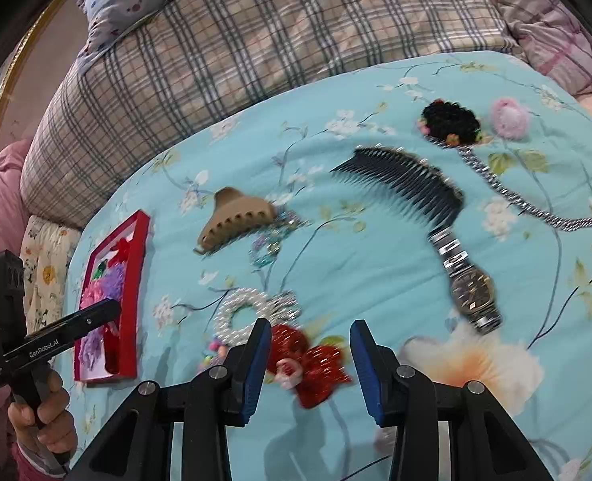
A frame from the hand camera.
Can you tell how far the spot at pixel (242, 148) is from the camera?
It's roughly 34.2 cm from the lens.
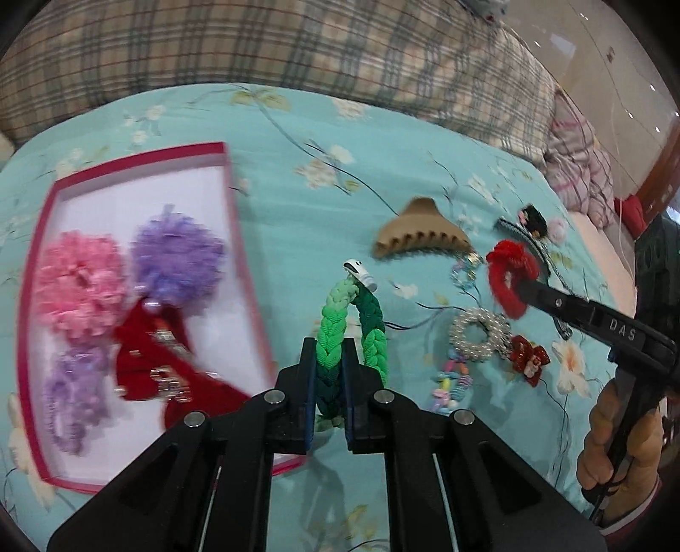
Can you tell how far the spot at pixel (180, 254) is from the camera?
It's roughly 15.9 cm from the lens.
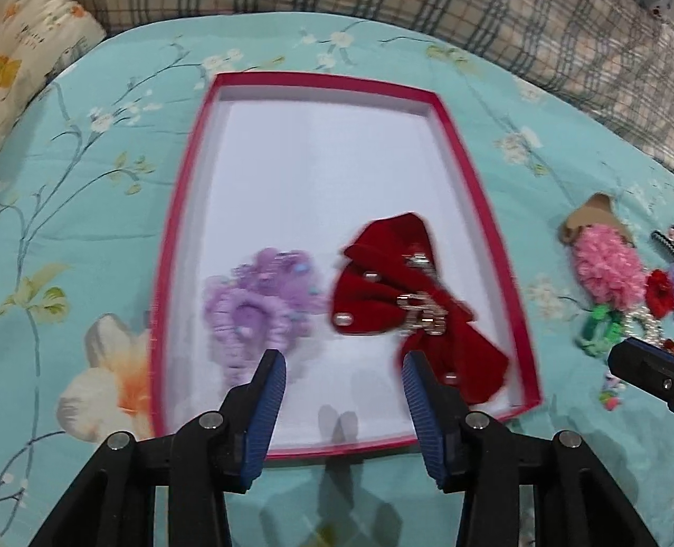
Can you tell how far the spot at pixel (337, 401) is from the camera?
It's roughly 16.3 cm from the lens.
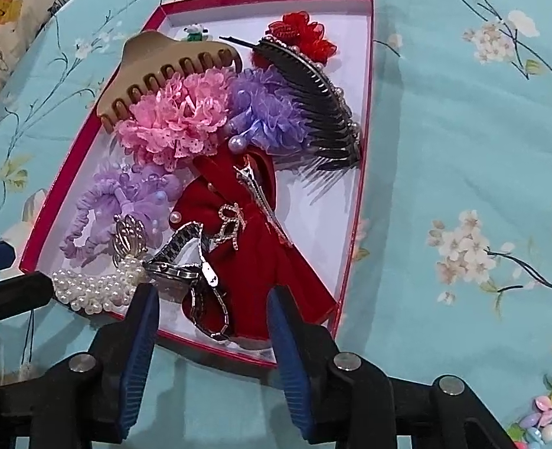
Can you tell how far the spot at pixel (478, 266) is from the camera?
It's roughly 17.8 cm from the lens.
